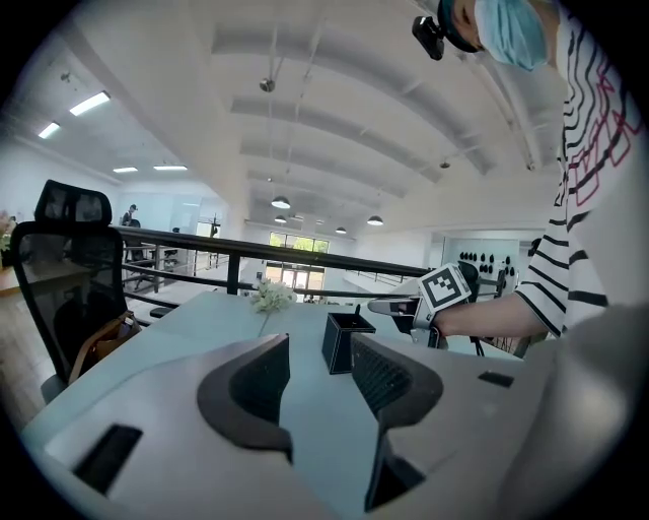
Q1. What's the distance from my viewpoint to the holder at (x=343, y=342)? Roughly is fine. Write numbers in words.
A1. thirty centimetres

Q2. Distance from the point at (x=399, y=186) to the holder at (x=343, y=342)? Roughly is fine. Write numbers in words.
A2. five hundred ninety-three centimetres

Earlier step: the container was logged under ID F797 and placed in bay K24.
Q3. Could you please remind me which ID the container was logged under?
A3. The container was logged under ID F797.

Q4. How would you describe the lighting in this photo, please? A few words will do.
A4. Bright, with overhead lights on

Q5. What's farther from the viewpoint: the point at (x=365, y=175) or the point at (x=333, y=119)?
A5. the point at (x=365, y=175)

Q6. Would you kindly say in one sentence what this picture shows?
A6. A fisheye view past two dark gripper fingers shows a pale table with a black box and white flowers on it, while a masked person in a striped top stands at the right in a bright indoor space.

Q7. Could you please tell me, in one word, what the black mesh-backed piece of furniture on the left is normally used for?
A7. Sitting

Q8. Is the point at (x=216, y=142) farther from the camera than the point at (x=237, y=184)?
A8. no

